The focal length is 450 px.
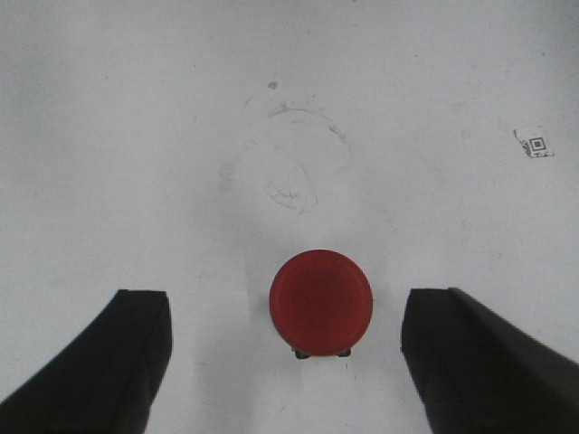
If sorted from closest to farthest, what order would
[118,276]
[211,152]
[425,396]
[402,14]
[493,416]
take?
[493,416] < [425,396] < [118,276] < [211,152] < [402,14]

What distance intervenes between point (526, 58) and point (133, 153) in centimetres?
25.0

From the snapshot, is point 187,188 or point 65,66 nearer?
point 187,188

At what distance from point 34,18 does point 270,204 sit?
0.205 meters

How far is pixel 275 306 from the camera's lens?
173 mm

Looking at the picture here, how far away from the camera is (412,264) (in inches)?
9.96

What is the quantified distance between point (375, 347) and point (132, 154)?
0.178 metres

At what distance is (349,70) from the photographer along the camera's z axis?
0.281m

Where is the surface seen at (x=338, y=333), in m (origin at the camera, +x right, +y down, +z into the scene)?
(0.018, 0.049, 0.167)

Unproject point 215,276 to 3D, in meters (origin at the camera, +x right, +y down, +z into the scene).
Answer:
(-0.041, 0.041, 0.249)

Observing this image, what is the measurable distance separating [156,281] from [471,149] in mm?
198

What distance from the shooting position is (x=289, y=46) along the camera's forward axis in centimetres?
28.7

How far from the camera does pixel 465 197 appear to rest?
26.3 centimetres

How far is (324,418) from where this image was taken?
228 mm

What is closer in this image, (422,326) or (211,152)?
(422,326)

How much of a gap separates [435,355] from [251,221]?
6.88 inches

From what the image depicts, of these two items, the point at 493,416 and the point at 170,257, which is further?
the point at 170,257

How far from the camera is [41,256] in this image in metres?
0.250

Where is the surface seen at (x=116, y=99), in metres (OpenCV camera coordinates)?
(-0.108, -0.064, 0.279)

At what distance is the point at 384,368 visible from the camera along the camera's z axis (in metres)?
0.234

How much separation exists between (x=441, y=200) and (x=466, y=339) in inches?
7.02

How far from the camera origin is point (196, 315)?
0.794 ft

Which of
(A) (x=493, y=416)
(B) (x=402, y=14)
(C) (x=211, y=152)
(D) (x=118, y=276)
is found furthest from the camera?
(B) (x=402, y=14)
